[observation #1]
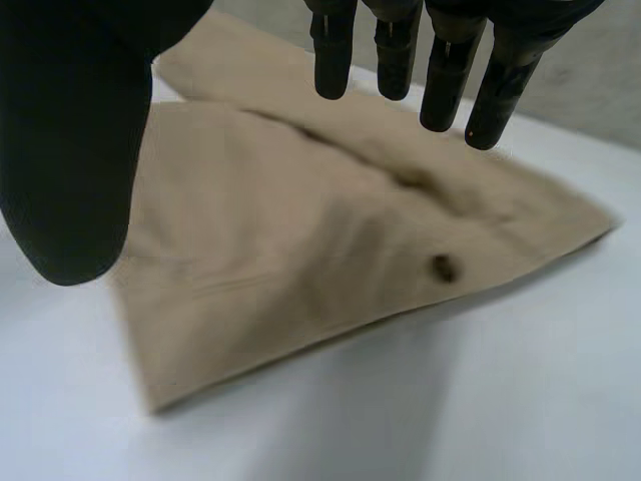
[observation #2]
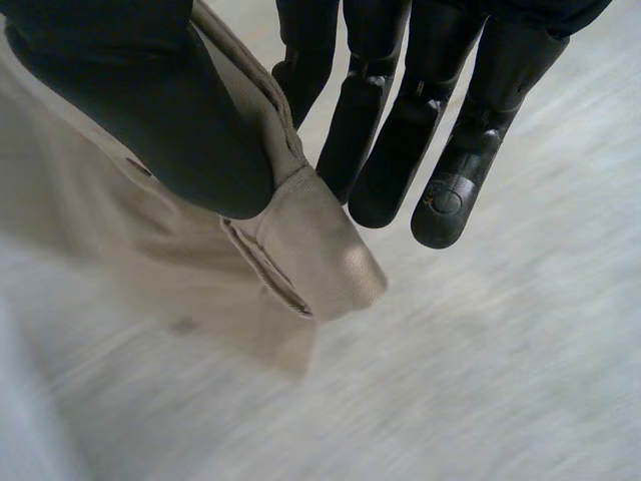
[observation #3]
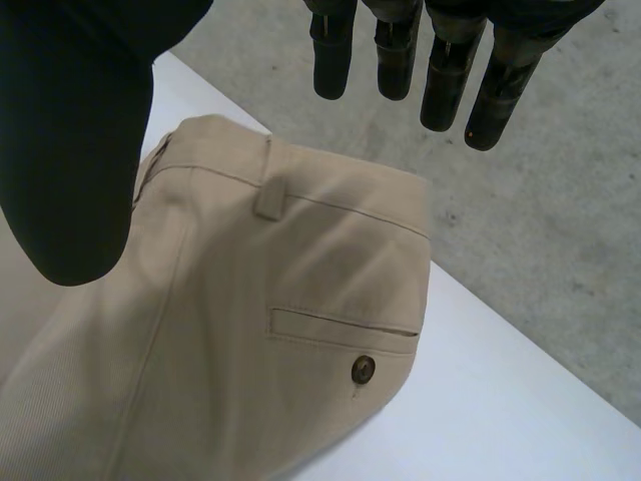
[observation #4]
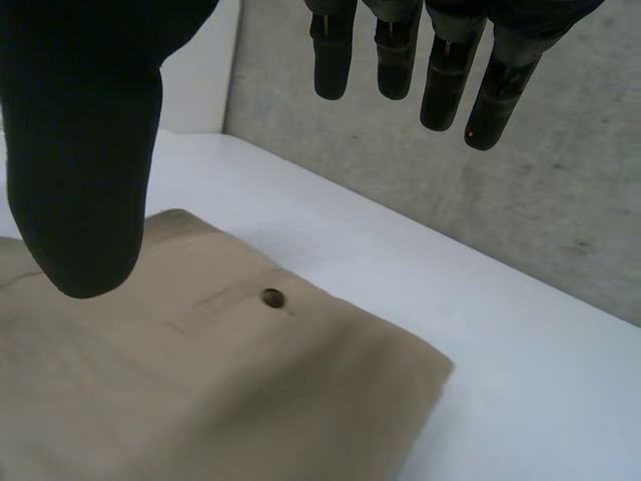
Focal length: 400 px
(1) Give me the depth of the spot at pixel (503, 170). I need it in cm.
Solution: 61.3
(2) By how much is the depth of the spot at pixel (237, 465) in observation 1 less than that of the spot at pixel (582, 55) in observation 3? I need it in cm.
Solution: 25.0
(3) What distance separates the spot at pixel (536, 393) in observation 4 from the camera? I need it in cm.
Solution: 41.8
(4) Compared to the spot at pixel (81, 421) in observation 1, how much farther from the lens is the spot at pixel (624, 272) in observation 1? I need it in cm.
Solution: 13.2
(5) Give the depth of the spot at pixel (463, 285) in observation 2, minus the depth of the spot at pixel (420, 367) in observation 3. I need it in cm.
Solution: 15.0
